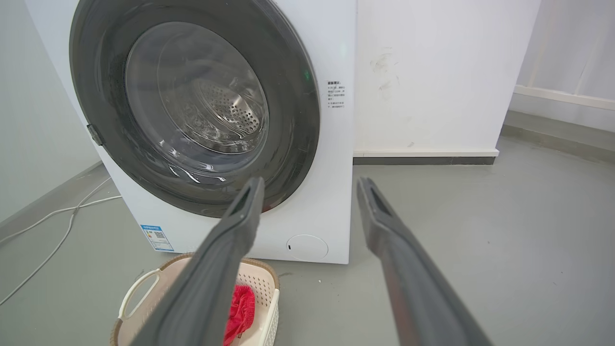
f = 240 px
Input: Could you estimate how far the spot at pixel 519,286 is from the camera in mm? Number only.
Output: 593
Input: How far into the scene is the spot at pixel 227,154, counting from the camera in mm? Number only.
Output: 572
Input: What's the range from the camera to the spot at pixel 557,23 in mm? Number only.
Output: 1005
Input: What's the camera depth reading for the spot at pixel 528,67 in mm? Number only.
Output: 1149
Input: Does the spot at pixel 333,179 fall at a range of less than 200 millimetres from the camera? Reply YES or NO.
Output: NO
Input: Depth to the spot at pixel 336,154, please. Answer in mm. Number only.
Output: 483
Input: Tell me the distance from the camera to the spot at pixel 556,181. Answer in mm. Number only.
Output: 928
